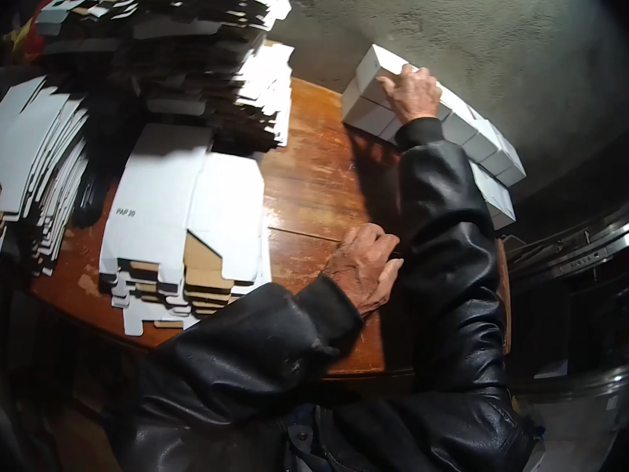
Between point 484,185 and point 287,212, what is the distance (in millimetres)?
516

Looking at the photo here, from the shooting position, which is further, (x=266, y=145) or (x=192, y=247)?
(x=266, y=145)

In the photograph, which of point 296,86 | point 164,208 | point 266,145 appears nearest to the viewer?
point 164,208

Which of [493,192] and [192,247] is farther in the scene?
[493,192]

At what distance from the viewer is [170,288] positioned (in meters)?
0.242

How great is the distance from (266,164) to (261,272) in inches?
7.20

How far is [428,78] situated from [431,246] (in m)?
0.281

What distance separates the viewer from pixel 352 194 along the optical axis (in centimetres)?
42.2

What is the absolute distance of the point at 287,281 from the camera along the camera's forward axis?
322 millimetres

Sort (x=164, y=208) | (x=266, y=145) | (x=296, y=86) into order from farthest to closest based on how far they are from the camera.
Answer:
(x=296, y=86), (x=266, y=145), (x=164, y=208)

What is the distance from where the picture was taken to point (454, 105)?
0.416 m

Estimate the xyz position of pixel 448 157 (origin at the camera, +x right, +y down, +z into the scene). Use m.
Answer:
(0.170, -0.099, 0.260)

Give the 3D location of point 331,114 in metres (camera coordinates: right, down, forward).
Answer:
(0.039, -0.269, 0.487)

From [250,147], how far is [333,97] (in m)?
0.269

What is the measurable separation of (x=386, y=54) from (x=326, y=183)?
1.045 feet

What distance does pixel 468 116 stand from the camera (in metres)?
0.442

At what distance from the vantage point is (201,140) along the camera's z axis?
31.2 cm

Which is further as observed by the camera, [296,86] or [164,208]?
[296,86]

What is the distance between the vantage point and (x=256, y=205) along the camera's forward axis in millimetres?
309

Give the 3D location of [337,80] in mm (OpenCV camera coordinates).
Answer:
(55, -369, 487)

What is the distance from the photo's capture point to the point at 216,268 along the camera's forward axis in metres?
0.257

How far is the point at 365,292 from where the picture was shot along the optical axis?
24.1cm

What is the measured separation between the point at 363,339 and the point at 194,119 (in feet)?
1.415
